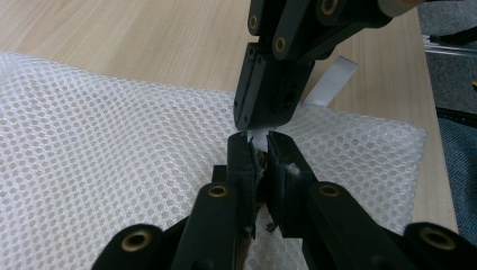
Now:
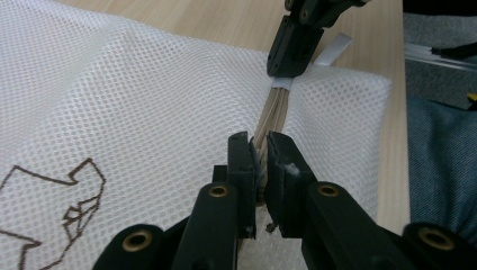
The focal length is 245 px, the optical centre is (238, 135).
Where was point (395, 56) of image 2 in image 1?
[417, 79]
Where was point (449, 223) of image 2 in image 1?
out of view
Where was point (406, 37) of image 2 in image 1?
hidden
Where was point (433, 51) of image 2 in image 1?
[432, 39]
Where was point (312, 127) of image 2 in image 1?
hidden
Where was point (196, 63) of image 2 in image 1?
[133, 118]
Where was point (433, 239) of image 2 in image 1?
on the gripper
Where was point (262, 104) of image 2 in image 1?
hidden
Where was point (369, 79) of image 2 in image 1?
[390, 130]
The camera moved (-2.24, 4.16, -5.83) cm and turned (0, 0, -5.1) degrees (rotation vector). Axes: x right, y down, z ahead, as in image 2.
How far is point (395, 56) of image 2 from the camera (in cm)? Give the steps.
Match in image 1: (417, 79)
Lens distortion: small
Corrected for the turn = (417, 79) rotated by (0, 0, 5.1) degrees = (421, 95)
Shift in y = 95 - 56 = 39 px
Pixels from centre = 95 - 135 = -40 px
Depth = (focal length · move down - pixels from centre · move ahead) / shift = (245 · 4.16 - (-40) · (-5.83)) / 39 = (1019.2 - 233.2) / 39 = 786 / 39 = 20.2 cm
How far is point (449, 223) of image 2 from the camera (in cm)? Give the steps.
Match in image 1: out of view, so can't triangulate
Depth by eye ≈ 19.6 cm
